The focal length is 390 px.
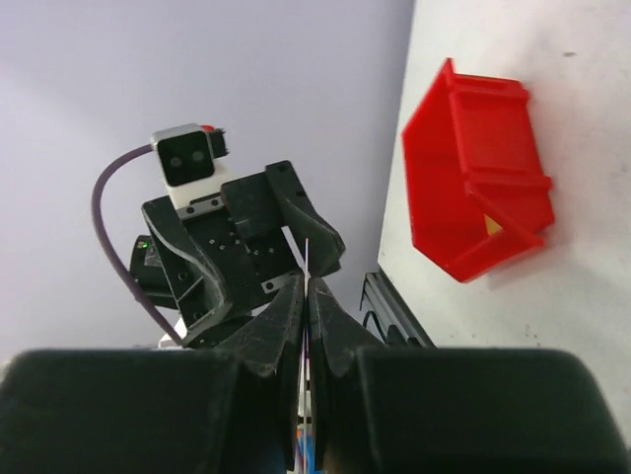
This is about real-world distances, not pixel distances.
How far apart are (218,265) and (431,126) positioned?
272 mm

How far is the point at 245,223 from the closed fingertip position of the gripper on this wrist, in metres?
0.16

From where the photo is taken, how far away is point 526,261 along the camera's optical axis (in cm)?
34.4

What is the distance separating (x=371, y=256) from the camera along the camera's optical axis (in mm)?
835

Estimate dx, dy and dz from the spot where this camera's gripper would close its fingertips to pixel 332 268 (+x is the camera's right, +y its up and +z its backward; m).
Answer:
(0.016, -0.003, -0.111)

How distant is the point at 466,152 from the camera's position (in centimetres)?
30.9

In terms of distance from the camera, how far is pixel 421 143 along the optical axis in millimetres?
432

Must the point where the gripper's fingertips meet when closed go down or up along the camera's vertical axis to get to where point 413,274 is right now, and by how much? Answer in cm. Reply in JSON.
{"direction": "down", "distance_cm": 4.0}

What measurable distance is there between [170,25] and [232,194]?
508mm

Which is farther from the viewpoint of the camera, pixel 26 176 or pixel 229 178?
pixel 26 176

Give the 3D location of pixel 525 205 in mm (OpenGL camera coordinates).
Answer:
(169, 24, -306)

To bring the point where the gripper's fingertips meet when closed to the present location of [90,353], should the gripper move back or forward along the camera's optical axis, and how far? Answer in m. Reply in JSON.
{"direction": "back", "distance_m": 0.116}

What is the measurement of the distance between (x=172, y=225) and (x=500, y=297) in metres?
0.31

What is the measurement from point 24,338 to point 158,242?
2.431 ft

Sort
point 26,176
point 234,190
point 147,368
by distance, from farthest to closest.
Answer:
point 26,176, point 234,190, point 147,368

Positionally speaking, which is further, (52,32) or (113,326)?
(113,326)

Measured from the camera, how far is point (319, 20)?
679 millimetres

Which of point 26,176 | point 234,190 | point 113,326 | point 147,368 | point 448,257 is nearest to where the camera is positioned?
point 147,368

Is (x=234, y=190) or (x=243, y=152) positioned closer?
(x=234, y=190)

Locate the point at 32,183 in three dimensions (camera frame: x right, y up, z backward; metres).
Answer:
(-0.510, 0.095, -0.695)

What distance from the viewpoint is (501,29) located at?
398 mm

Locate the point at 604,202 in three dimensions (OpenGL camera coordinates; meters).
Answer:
(0.203, 0.023, -0.268)

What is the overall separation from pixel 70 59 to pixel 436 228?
2.149 ft

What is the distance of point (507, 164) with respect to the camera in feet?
1.04

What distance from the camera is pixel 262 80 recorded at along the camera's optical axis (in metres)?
0.70

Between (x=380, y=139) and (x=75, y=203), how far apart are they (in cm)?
59.1

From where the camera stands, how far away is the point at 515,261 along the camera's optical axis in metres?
0.36
